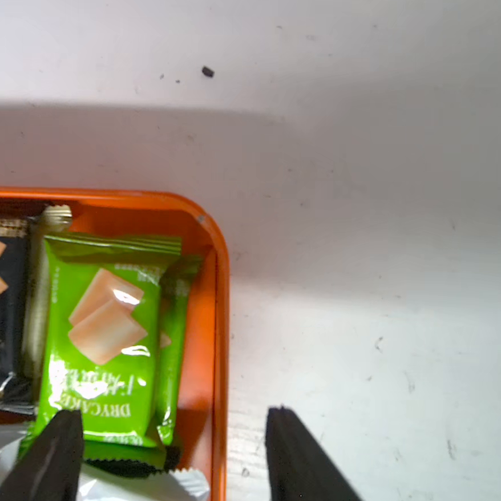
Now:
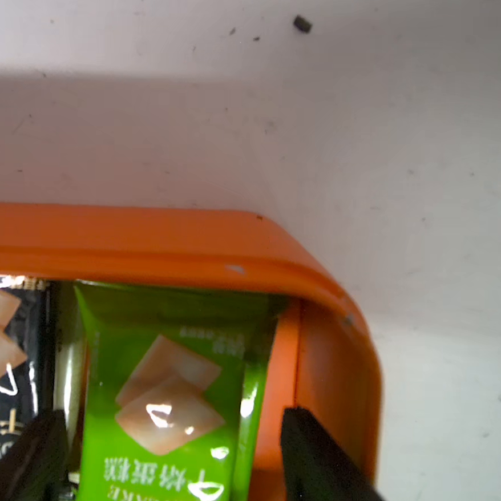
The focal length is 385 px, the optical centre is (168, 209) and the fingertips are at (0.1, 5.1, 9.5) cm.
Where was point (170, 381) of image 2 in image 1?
[108, 304]
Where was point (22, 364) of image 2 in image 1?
[3, 292]
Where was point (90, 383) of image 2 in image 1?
[51, 310]
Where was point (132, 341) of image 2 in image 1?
[81, 274]
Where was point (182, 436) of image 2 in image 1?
[116, 347]
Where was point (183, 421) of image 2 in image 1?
[117, 335]
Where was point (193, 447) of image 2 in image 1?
[124, 356]
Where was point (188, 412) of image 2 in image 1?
[120, 327]
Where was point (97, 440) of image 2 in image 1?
[54, 355]
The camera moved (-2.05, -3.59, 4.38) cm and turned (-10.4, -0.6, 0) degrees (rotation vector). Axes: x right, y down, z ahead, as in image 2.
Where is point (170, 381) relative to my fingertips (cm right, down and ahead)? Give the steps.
Match in image 1: (108, 304)
Lens distortion: small
Without the rotation = (108, 304) rotated by (10.4, 0.6, 0) degrees = (114, 232)
Parallax in y = 232 - 381 = -149 px
Pixels from centre = 232 - 209 = 23 px
Depth = (focal length * move down - pixels from centre * move ahead) / parallax = (385 * (-3.59) - 23 * 4.38) / (-149) = (-1382.15 - 100.74) / (-149) = -1482.89 / (-149) = 10.0 cm
Right of the camera ≈ 0.1 cm
Down from the camera ≈ 4.1 cm
From the fingertips = (right, down, depth) - fingertips = (0.1, 4.1, 10.0) - (0.1, 5.1, 9.5) = (0.0, -1.0, 0.5) cm
If I closed now, would that point be between the fingertips? maybe
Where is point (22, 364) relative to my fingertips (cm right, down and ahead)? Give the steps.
Match in image 1: (3, 292)
Lens distortion: small
Without the rotation = (3, 292) rotated by (10.4, 0.6, 0) degrees = (11, 221)
Parallax in y = 221 - 364 = -143 px
Pixels from centre = 221 - 209 = 12 px
Depth = (focal length * move down - pixels from centre * move ahead) / parallax = (385 * (-3.59) - 12 * 4.38) / (-143) = (-1382.15 - 52.56) / (-143) = -1434.71 / (-143) = 10.0 cm
Right of the camera ≈ -3.8 cm
Down from the camera ≈ 3.8 cm
From the fingertips = (right, down, depth) - fingertips = (-3.8, 3.8, 10.0) - (0.1, 5.1, 9.5) = (-3.9, -1.3, 0.5) cm
If I closed now, would that point be between the fingertips? maybe
